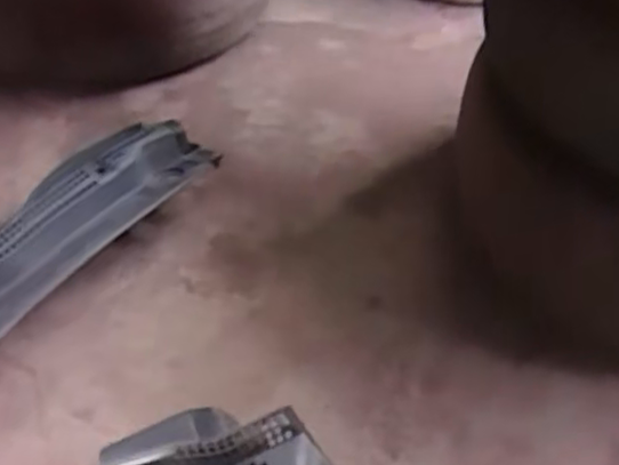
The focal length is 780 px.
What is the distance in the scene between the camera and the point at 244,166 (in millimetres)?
1060

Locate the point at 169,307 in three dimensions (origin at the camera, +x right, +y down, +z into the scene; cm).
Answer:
(-15.8, 8.6, 89.0)

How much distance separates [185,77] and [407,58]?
0.354m

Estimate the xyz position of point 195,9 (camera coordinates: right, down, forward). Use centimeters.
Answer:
(-16.1, -31.7, 114.0)

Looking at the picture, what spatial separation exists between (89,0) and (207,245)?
0.392 meters

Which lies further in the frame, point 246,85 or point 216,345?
point 246,85

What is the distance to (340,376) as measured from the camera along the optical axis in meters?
0.829

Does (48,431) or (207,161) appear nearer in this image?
(48,431)

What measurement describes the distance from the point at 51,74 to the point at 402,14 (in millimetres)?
611

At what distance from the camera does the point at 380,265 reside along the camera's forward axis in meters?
0.990

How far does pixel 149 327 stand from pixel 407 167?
394mm

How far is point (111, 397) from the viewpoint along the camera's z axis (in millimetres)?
798

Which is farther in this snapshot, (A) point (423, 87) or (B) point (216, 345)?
(A) point (423, 87)

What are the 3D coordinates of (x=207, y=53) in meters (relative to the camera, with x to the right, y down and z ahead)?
(-0.157, -0.277, 1.234)

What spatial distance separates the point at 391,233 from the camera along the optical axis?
0.989 metres

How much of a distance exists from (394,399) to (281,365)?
13.1 centimetres

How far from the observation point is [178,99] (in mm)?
1176

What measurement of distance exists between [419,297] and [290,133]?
12.32 inches

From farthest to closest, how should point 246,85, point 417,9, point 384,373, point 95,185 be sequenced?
point 417,9 > point 246,85 > point 95,185 > point 384,373

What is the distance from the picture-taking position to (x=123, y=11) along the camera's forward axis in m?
1.128

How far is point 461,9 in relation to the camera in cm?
142.3

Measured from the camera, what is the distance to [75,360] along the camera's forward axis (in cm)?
84.5

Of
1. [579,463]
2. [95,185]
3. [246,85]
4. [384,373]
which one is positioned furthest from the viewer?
[246,85]
